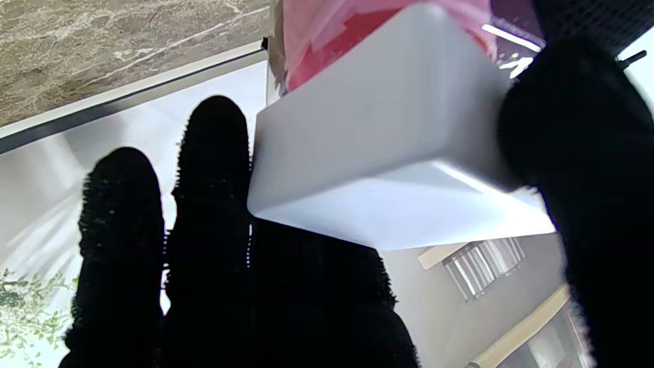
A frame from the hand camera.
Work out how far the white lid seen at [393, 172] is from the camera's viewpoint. 0.070 m
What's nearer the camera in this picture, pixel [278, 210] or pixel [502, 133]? Pixel [502, 133]
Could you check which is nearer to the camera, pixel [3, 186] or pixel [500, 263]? Pixel [3, 186]
